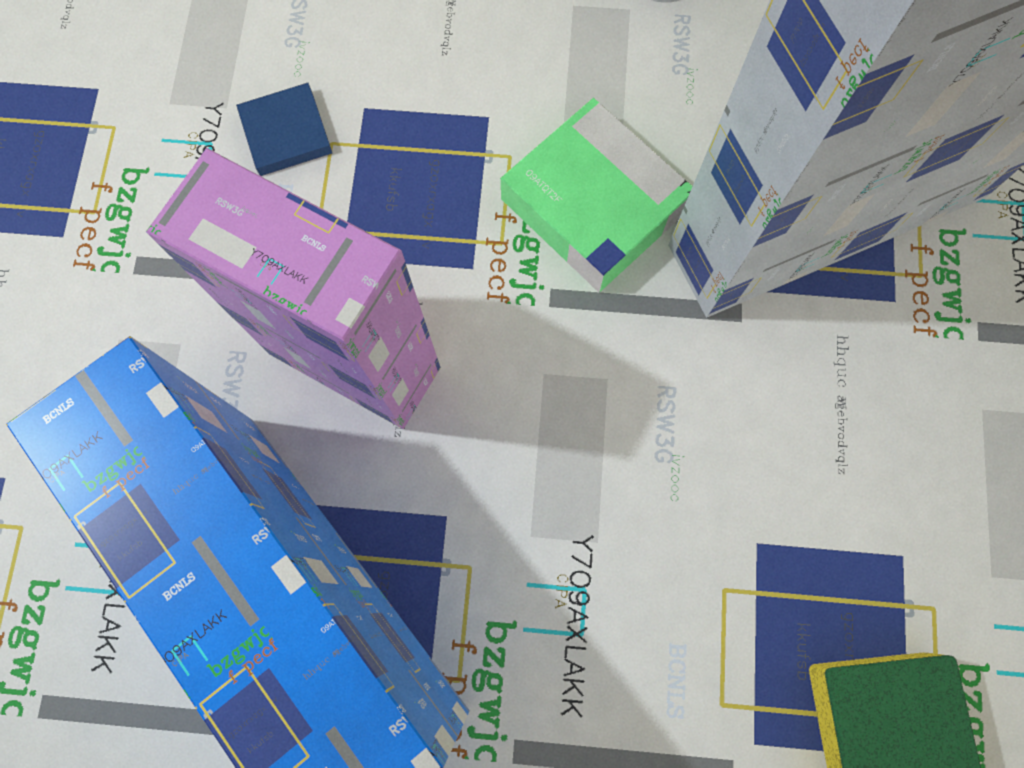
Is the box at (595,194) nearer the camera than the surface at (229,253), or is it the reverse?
the surface at (229,253)
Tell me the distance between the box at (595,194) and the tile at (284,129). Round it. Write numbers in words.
twenty centimetres
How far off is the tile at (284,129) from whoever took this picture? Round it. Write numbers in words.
fifty-two centimetres
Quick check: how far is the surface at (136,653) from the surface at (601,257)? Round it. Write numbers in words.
thirty-three centimetres
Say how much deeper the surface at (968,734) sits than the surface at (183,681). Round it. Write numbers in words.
eleven centimetres
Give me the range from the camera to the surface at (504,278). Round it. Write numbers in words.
fifty centimetres
